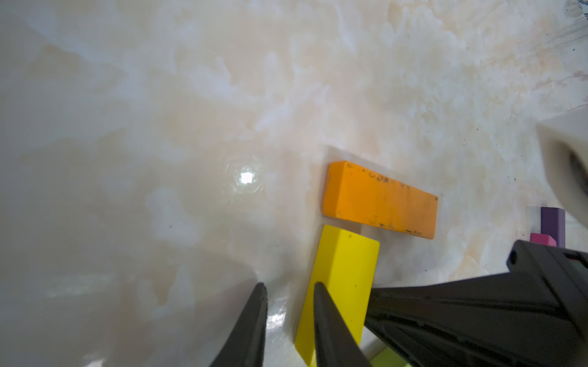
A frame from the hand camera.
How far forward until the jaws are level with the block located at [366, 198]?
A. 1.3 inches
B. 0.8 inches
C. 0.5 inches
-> A. 1.3 inches
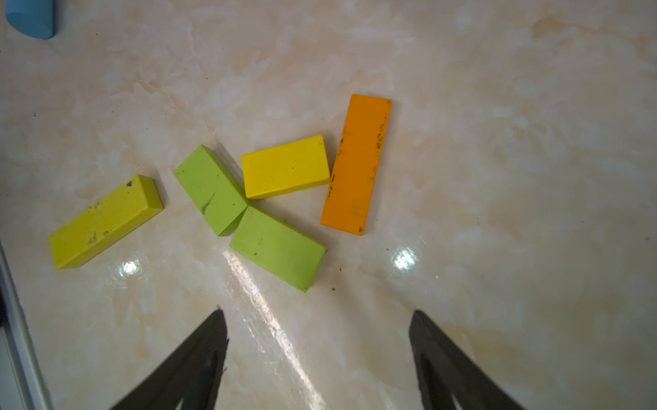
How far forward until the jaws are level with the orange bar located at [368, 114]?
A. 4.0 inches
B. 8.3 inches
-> A. 4.0 inches
